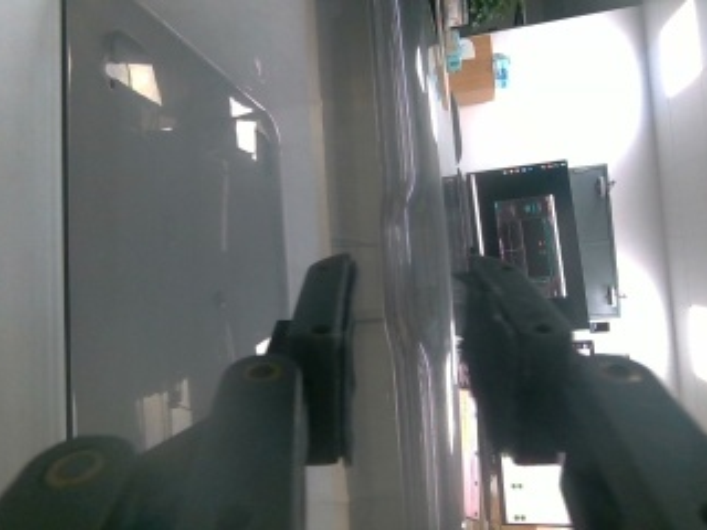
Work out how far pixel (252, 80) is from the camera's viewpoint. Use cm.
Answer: approx. 27.6 cm
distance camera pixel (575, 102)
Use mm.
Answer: approx. 3753 mm
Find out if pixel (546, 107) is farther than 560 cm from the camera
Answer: no
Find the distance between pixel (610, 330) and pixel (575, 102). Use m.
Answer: approx. 1.834 m
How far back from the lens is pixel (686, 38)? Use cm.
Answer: approx. 321.7 cm
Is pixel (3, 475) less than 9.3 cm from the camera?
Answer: no
